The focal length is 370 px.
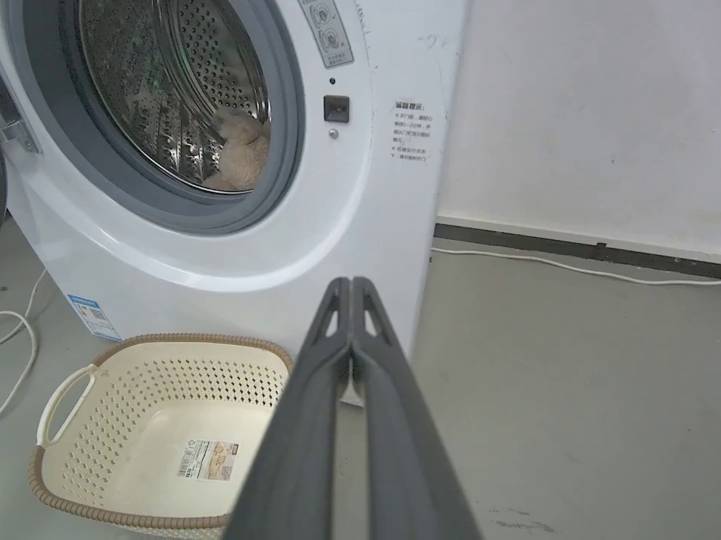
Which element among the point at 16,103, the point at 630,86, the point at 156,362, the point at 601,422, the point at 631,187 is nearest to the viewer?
the point at 16,103

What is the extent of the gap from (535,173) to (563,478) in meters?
0.586

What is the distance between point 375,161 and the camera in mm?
314

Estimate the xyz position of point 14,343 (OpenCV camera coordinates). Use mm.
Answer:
(-709, 152, 696)

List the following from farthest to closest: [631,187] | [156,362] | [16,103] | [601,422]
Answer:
[631,187] → [601,422] → [156,362] → [16,103]

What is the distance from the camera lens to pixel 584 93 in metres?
0.693

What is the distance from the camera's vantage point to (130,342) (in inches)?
20.38

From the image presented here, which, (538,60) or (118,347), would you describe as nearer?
(118,347)

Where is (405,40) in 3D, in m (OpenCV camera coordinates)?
(0.031, -0.160, 0.253)

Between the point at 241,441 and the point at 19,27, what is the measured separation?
581mm

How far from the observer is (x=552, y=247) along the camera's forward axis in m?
0.903

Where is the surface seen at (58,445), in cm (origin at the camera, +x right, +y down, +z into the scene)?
(-37.1, 21.6, 42.2)

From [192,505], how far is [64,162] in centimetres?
48.7

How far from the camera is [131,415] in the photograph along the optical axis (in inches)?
21.75

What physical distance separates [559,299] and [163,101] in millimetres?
834

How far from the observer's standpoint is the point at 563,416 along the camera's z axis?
0.611 metres

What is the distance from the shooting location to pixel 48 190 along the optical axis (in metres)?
0.463

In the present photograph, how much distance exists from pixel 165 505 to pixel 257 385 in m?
0.198

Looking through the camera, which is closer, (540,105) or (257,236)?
(257,236)

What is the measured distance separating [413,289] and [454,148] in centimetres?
53.1

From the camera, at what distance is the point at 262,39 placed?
0.941 ft

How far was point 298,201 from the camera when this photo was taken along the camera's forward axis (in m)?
0.385

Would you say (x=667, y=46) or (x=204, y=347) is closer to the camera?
(x=204, y=347)
